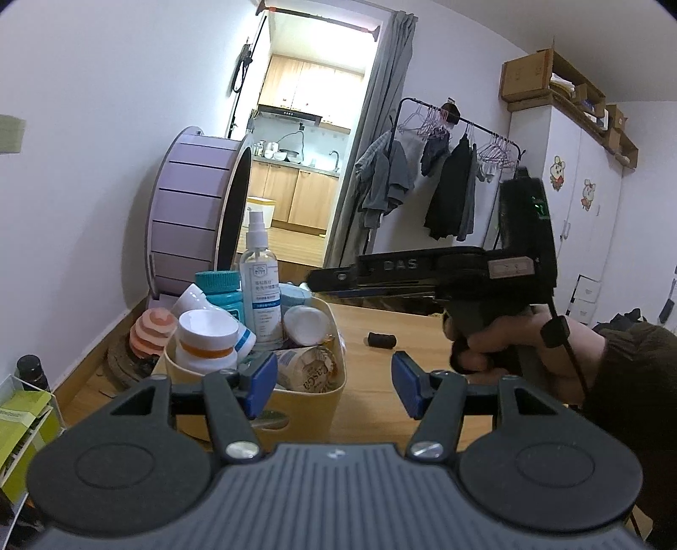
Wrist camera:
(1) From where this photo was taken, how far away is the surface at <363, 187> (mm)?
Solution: approx. 1893 mm
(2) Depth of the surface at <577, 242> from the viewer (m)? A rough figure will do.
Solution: approx. 1.98 m
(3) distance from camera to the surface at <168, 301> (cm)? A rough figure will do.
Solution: approx. 115 cm
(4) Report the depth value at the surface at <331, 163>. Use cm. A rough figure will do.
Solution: approx. 388 cm
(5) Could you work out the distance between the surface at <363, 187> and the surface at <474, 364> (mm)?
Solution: approx. 1808 mm
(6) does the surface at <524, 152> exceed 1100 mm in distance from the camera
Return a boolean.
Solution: true
